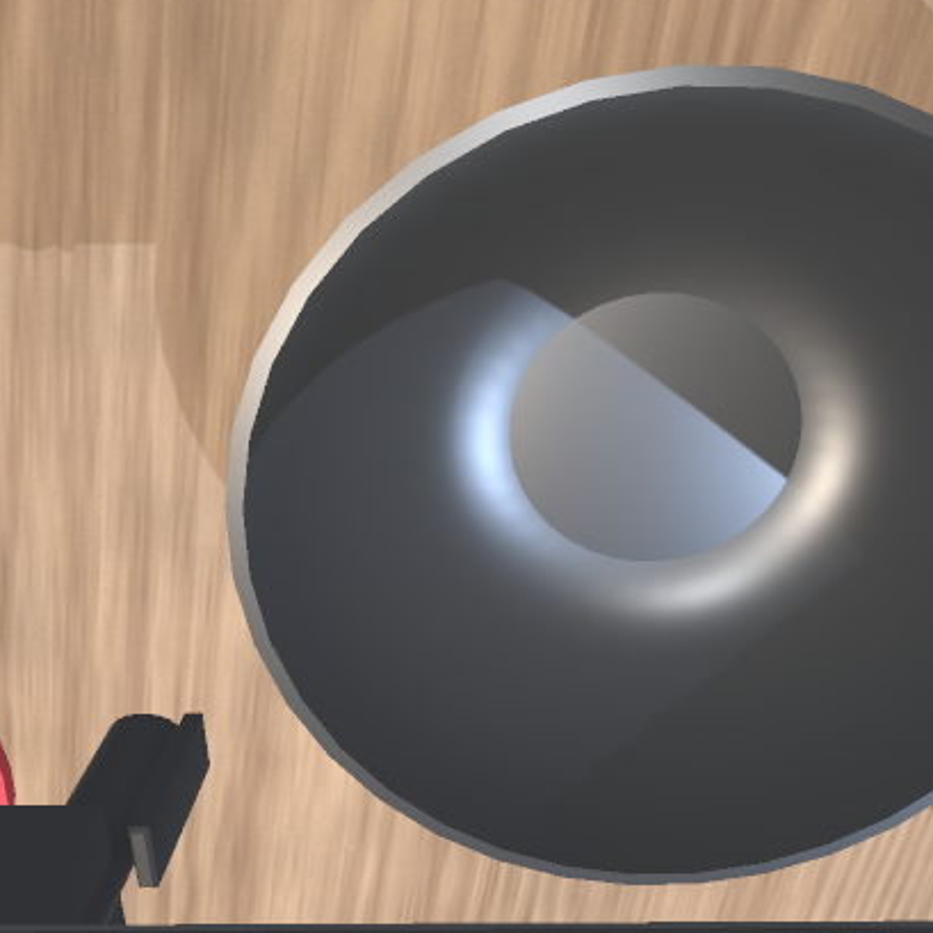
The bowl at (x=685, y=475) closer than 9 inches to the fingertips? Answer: yes
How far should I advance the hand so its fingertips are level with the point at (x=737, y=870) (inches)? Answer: 1.8 inches
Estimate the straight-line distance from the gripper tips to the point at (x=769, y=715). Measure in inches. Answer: 4.1 inches
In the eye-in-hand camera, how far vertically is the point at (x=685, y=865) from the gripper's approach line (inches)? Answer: 3.0 inches down
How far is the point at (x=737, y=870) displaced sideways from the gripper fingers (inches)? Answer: 1.2 inches right
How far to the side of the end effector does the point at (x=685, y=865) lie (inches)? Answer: 0.8 inches right
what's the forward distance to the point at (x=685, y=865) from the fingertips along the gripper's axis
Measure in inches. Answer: 1.9 inches
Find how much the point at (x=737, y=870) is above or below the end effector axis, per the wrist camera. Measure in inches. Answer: 3.0 inches down
